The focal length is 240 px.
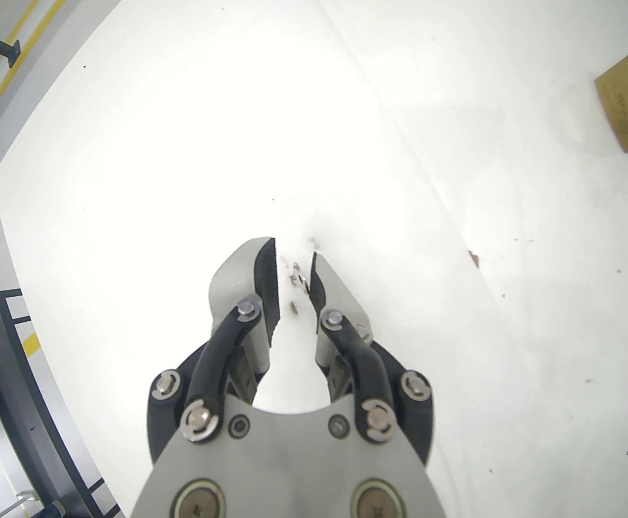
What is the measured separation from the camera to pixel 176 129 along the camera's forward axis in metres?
0.186

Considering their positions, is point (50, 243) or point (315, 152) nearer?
point (315, 152)

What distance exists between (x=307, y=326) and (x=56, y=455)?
1.034m

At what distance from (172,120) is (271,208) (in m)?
0.115

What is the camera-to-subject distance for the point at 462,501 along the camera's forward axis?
146mm

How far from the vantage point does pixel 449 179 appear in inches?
5.45

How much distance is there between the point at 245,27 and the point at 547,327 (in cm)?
28.4

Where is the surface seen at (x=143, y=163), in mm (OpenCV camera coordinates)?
(-133, -86, 197)

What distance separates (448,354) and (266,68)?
0.752ft

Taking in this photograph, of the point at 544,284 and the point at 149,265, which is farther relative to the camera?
the point at 149,265

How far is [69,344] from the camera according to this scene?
24.3cm

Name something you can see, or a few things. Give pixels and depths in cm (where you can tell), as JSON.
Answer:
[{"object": "small silver key", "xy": [299, 281], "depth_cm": 16.6}, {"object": "brass lock", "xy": [613, 108]}]

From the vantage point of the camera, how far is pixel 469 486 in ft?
0.473

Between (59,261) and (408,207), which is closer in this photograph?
(408,207)

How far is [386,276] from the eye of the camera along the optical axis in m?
0.150

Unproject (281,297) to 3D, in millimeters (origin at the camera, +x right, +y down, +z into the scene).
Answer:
(-11, 25, 171)

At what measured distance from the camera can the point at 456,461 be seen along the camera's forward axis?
145 millimetres

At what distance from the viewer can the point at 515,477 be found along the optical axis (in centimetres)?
13.6
